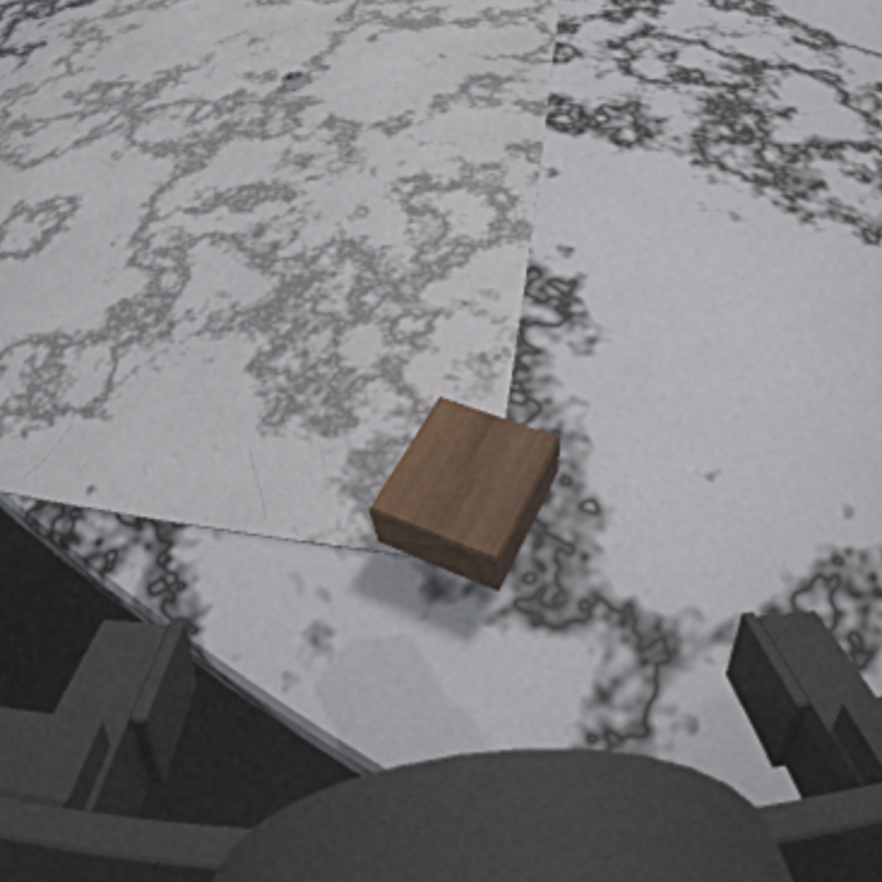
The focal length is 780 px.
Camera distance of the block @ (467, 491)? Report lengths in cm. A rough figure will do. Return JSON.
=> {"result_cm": 17}
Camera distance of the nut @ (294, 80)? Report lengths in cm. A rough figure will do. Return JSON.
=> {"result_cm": 32}
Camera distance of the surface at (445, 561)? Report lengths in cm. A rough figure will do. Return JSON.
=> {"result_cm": 17}
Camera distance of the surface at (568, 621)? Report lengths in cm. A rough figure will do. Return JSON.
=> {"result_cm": 16}
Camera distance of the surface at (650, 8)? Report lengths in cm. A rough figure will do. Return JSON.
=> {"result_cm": 35}
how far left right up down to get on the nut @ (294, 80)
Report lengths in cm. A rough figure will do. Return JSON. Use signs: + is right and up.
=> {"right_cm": -6, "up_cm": 10}
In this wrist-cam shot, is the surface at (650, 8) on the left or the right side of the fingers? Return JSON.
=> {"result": "right"}
